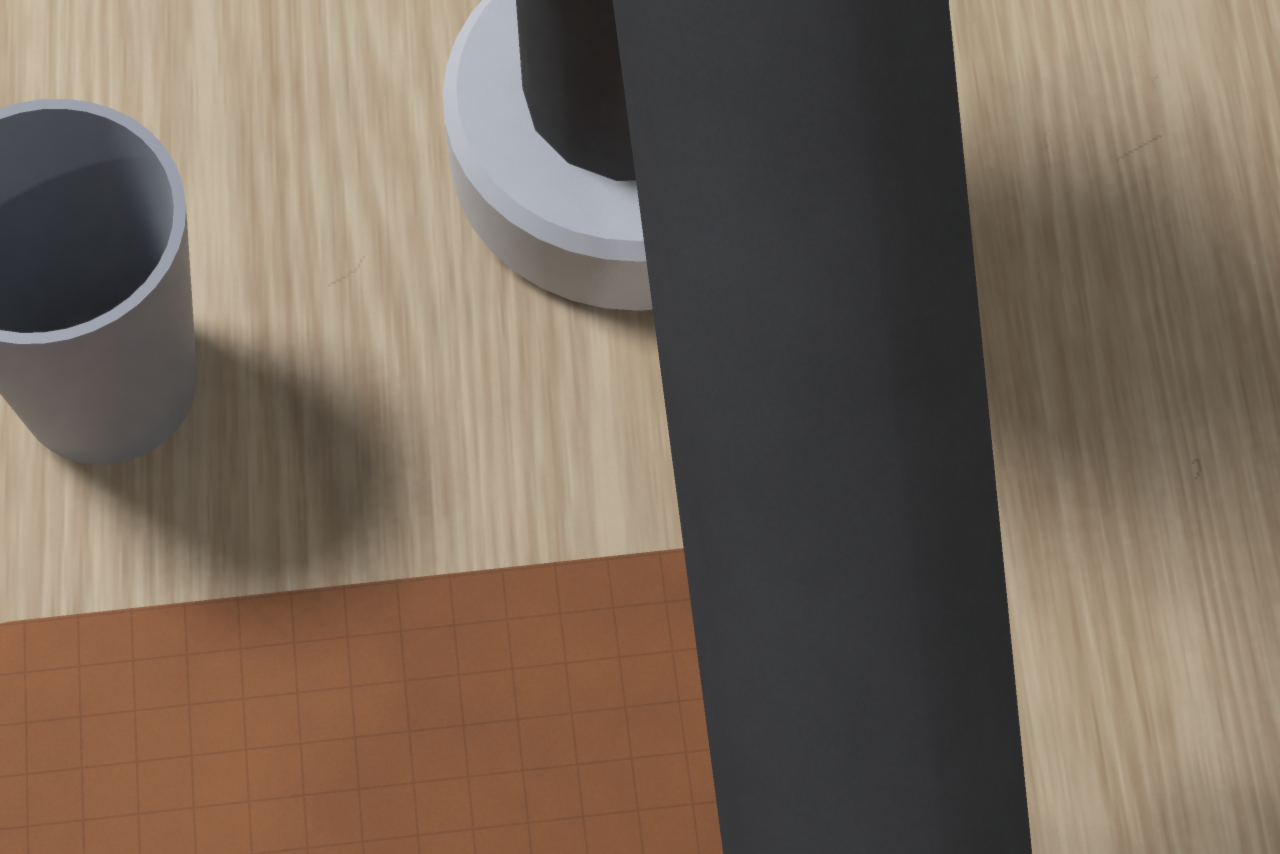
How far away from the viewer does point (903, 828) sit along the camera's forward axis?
512 mm

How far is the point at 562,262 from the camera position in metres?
0.724

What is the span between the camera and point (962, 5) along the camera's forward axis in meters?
0.790

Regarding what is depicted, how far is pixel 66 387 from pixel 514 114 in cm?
14.7

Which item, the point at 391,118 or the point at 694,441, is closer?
the point at 694,441

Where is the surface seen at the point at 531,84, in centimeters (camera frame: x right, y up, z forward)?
(-2.9, 9.1, 71.1)

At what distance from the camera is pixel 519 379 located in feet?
2.411

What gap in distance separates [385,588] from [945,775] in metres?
0.233

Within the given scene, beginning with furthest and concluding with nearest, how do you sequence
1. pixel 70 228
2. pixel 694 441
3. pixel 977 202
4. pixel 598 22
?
pixel 977 202 > pixel 70 228 > pixel 598 22 > pixel 694 441

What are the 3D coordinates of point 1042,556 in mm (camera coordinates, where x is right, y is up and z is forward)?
(107, -34, 711)

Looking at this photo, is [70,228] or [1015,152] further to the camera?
[1015,152]

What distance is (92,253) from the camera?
719mm

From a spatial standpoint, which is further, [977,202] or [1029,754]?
[977,202]

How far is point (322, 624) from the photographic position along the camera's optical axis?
2.304 feet

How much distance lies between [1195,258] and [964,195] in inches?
10.55

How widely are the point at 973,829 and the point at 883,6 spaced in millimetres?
159

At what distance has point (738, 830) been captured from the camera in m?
0.530

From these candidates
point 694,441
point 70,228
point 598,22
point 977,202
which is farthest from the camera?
point 977,202

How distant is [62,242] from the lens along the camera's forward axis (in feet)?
2.341

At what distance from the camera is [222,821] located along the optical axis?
67.8 cm

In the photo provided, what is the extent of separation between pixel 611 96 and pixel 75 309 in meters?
0.165

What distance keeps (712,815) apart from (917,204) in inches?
9.37

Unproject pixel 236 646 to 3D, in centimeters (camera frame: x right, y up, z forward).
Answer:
(-10.5, -5.7, 70.0)
